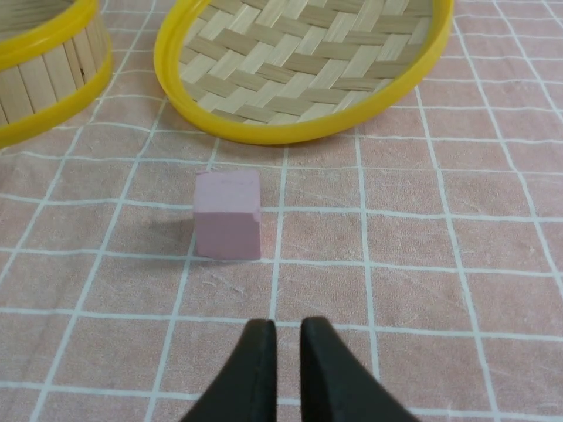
What's the camera depth reading for the spot at pixel column 306, row 104? Roughly is fine. -> roughly 383 mm
I wonder if the spot at pixel column 194, row 118 is further away from the camera than the spot at pixel column 43, row 402. Yes or no? -> yes
nearer the camera? the spot at pixel column 63, row 222 or the spot at pixel column 203, row 309 -> the spot at pixel column 203, row 309
How far does the camera sit from the spot at pixel column 172, row 302? Roughly is fine. -> roughly 273 mm
